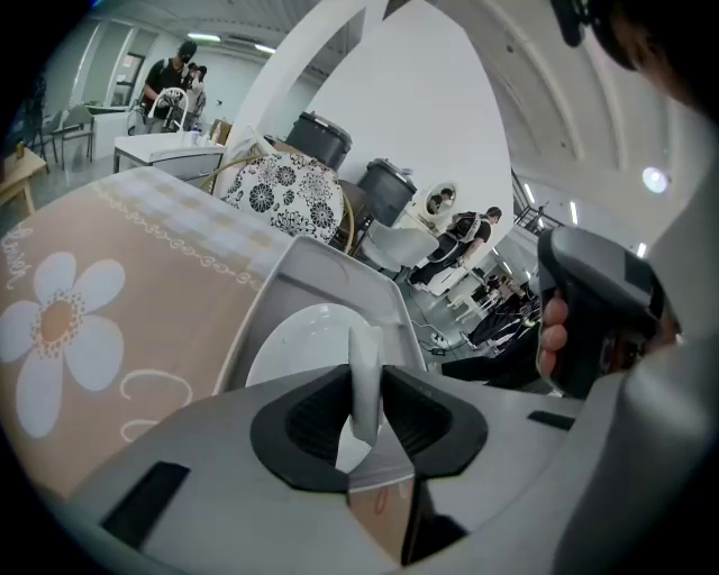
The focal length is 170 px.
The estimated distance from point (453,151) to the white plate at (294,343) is 292.0 cm.
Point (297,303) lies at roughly 18.7 cm from the camera.
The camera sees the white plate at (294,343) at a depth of 14.8 cm.
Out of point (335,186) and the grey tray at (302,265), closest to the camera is the grey tray at (302,265).
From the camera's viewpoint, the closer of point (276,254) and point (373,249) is point (276,254).
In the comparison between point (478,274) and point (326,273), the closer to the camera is point (326,273).
